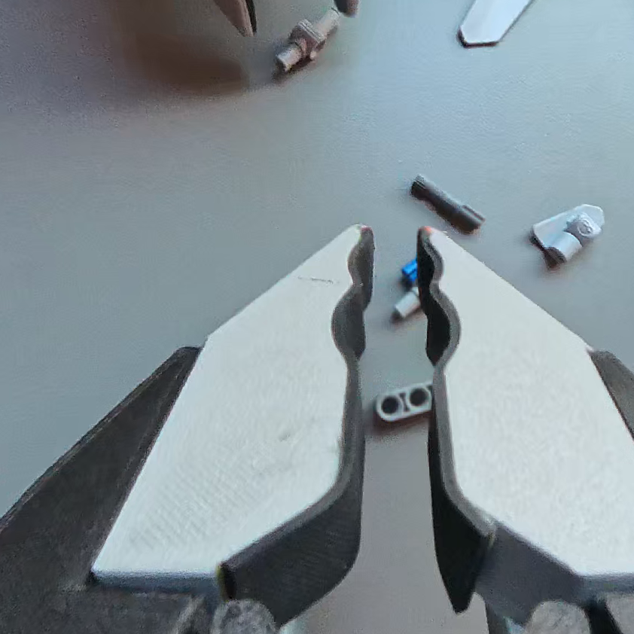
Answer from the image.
> Depth reading at point <578, 352>? No need to be exact. Reply in plain English.
It's roughly 9 cm from the lens.
> depth from camera for point <175, 315>
No need to be exact. Reply in plain English.
The camera is 17 cm from point <175, 315>.
> in the picture how much farther away point <89, 247> is than point <337, 522>
No need to be exact. Reply in plain English.
Point <89, 247> is farther by 10 cm.
> Point <609, 616> and point <44, 275>: which of them is farther from the lens? Reply in plain English.
Point <44, 275> is the farther one.
> Estimate the distance from the camera to point <526, 595>. No need to be exact. Reply in plain English.
Point <526, 595> sits about 7 cm away.
> How far do you reckon point <578, 352> is from point <44, 275>? No need to be exact. Reply in plain English.
About 14 cm apart.
